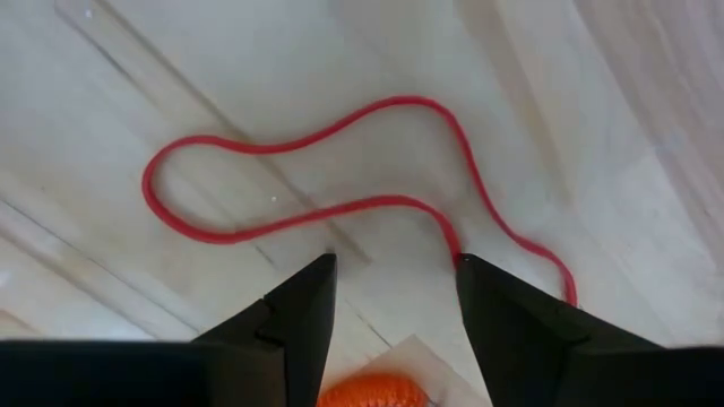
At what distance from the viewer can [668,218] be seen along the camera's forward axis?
107 millimetres

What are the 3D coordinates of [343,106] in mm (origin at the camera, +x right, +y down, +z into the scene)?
(-5, -24, 92)

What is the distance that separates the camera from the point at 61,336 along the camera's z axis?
0.386 ft

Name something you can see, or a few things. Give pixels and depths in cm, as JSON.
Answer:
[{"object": "counter", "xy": [204, 68], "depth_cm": 8.7}]

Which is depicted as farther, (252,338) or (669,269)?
(669,269)

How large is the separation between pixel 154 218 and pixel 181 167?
1.8 cm

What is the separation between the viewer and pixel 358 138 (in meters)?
0.10

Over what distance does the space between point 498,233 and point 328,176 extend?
52 millimetres

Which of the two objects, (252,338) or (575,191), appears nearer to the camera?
(252,338)

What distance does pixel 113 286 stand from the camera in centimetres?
11.1

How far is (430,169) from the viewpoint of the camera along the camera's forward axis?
99 millimetres

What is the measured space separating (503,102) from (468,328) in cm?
5.9

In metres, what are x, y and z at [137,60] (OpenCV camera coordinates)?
(-0.053, -0.034, 0.085)

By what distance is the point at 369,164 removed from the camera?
98 millimetres

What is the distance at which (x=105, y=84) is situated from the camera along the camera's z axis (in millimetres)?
87

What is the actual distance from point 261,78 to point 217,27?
0.047 feet

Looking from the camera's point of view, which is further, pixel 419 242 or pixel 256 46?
pixel 419 242

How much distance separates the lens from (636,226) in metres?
0.11
